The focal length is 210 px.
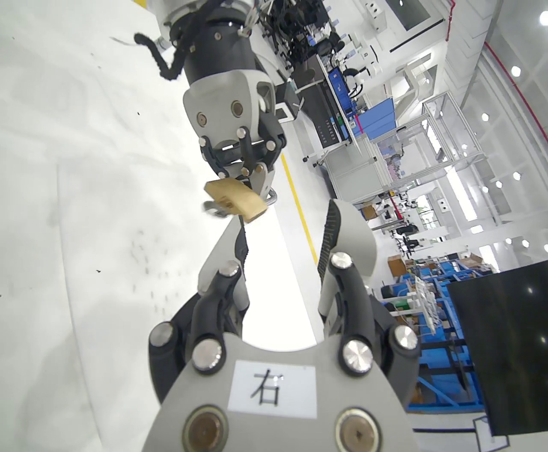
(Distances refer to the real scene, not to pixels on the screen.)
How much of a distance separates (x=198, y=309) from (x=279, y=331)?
375 millimetres

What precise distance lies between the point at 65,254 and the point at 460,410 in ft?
11.248

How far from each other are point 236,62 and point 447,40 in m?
7.106

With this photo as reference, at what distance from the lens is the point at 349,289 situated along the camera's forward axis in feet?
0.255

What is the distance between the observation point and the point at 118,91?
0.295m

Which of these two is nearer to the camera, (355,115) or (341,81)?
(341,81)

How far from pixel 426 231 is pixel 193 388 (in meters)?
6.842

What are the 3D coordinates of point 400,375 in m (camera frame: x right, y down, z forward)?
(0.036, 0.046, 0.057)

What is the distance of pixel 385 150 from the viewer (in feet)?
9.606

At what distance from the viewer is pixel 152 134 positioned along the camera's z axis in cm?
32.0

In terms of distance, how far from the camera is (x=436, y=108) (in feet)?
8.688

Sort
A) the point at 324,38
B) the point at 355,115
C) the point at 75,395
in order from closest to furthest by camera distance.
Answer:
the point at 75,395 → the point at 355,115 → the point at 324,38

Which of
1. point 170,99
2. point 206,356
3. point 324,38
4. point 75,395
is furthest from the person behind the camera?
point 324,38

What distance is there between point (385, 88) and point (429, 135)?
3.753m

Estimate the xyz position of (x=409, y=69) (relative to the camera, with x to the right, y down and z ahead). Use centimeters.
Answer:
(352.4, -399.7, 522.8)

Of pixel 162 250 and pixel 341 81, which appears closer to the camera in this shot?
pixel 162 250

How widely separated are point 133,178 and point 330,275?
30.2 cm

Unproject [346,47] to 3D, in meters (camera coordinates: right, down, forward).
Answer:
(1.218, -3.059, 3.513)

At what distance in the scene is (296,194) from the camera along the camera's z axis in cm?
235.0

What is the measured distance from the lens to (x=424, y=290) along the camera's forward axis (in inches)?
94.57

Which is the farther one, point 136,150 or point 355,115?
point 355,115

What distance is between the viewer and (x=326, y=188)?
3243 mm

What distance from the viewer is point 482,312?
1405 mm
